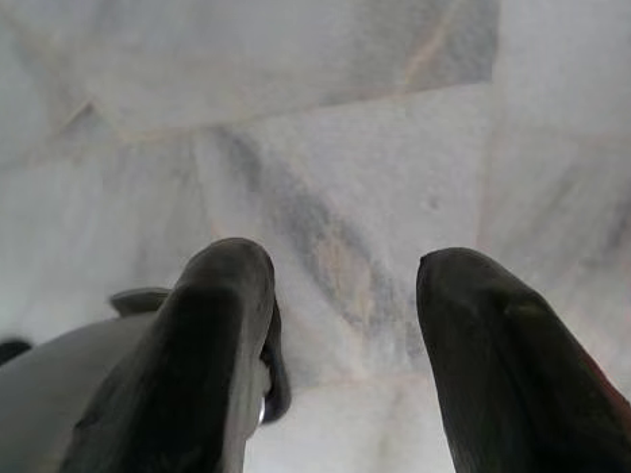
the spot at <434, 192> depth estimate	64.6 cm
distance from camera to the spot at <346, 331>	65.4 cm
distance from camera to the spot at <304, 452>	65.8 cm
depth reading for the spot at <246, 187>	65.1 cm
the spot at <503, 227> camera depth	64.6 cm
